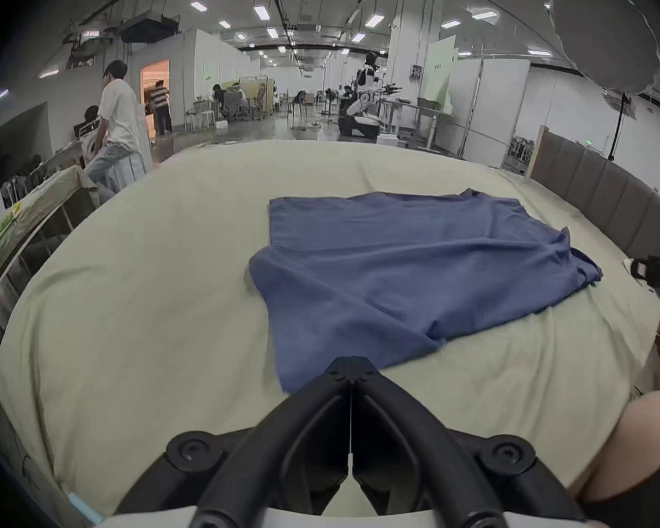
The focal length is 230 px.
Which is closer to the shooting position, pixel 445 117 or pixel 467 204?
pixel 467 204

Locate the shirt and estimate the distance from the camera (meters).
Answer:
[405, 277], 0.248 meters

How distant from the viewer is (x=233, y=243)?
29.5 cm

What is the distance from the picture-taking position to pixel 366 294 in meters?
0.227

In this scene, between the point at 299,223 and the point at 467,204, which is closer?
the point at 299,223

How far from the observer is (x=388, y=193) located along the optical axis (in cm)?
43.5

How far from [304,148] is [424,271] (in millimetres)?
684

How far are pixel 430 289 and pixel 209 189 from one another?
474mm

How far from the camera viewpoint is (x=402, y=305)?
0.706 ft

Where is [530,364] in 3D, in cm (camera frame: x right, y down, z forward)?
(20.0, 10.5, 15.4)

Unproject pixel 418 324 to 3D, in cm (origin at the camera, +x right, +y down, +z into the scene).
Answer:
(8.1, 5.7, 19.5)

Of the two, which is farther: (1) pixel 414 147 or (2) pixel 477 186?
(1) pixel 414 147

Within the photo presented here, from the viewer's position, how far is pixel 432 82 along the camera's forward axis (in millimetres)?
2905

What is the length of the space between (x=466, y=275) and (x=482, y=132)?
138.21 inches

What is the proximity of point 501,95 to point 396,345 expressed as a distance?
11.657 ft

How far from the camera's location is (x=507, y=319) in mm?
199

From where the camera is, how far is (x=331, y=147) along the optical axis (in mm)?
788

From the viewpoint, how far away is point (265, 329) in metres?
0.195
